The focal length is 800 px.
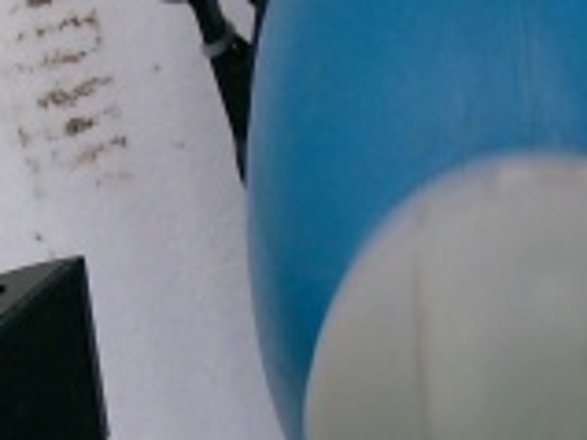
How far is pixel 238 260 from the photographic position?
299 millimetres

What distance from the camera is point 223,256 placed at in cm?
30.0

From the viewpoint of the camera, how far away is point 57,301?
9.4 cm

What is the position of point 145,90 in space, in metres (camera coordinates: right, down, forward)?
(-0.051, -0.045, 0.295)

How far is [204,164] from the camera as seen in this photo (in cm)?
29.5

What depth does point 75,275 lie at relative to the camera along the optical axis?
9.8 centimetres

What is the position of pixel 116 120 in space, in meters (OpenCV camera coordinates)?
(-0.061, -0.035, 0.299)

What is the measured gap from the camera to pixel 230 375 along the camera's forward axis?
30.6cm

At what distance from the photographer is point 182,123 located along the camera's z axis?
29.4 cm

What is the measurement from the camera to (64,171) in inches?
12.02

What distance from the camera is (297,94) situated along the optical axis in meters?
0.08

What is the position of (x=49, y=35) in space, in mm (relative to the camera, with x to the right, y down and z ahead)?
(-83, -64, 298)
